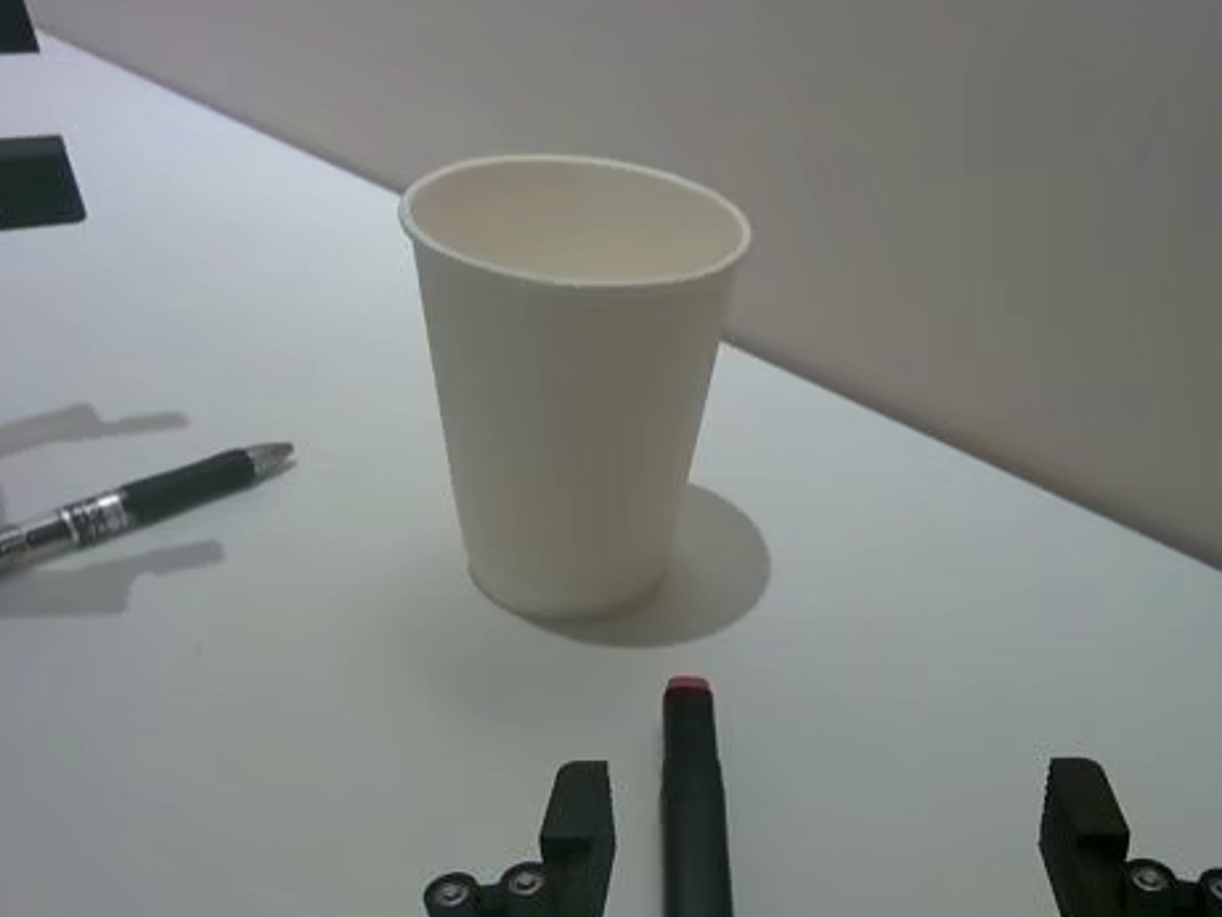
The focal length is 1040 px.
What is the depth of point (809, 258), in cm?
43.8
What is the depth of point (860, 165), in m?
0.41
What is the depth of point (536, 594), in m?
0.31
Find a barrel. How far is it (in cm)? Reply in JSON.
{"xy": [695, 865], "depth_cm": 23.9}
